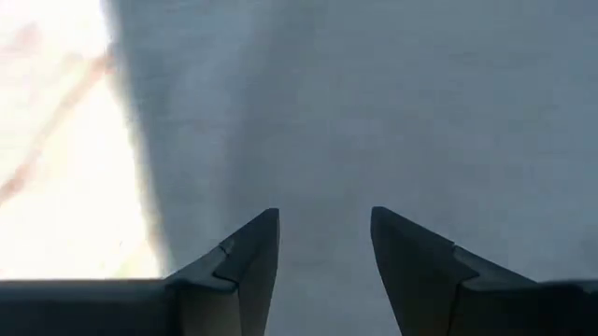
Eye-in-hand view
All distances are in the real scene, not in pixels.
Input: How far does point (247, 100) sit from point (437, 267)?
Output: distance from point (437, 267) to point (247, 100) is roughly 0.133 m
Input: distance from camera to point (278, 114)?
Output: The camera sees point (278, 114) at a depth of 0.168 m.
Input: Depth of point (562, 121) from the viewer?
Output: Point (562, 121) has a depth from the camera of 0.168 m.
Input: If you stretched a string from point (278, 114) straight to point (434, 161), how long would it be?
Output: Measured point to point, point (278, 114) and point (434, 161) are 0.090 m apart.
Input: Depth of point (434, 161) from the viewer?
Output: Along the camera's viewing axis, point (434, 161) is 0.167 m out.
